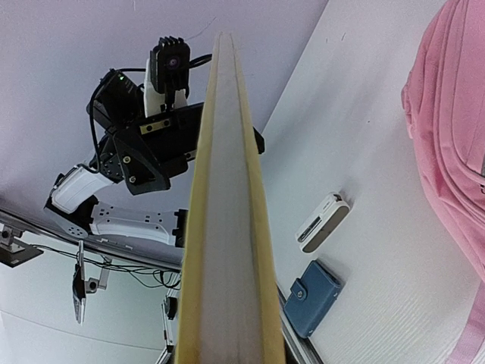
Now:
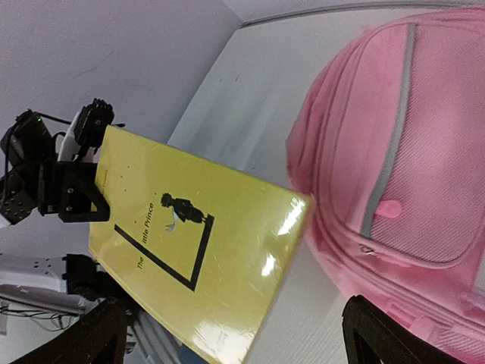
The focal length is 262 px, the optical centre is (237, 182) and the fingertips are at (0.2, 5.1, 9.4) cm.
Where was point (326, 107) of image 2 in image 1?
[440, 54]
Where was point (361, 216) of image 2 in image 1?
[482, 156]
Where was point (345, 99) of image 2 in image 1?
[458, 44]
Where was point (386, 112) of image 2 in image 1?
out of view
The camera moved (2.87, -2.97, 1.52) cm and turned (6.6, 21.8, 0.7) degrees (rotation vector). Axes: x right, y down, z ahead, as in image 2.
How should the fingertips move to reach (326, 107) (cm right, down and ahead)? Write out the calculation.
Match in image 1: (440, 54)
Lens distortion: too large to triangulate
Estimated depth: about 26.1 cm
Right of the camera: about 9.5 cm
Down from the camera: about -8.0 cm
Offset = (right, down, depth) - fingertips = (9.5, -8.0, 26.1) - (0.2, 5.1, 9.4) = (9.3, -13.1, 16.7) cm
Would closing now pinch that exact spot? no
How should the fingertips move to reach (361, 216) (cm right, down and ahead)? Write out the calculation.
Match in image 1: (482, 156)
Lens distortion: too large to triangulate
Estimated depth: about 19.6 cm
Right of the camera: about 10.2 cm
Down from the camera: about 2.8 cm
Offset = (right, down, depth) - fingertips = (10.2, 2.8, 19.6) - (0.2, 5.1, 9.4) = (10.0, -2.3, 10.2) cm
Would closing now pinch that exact spot? no
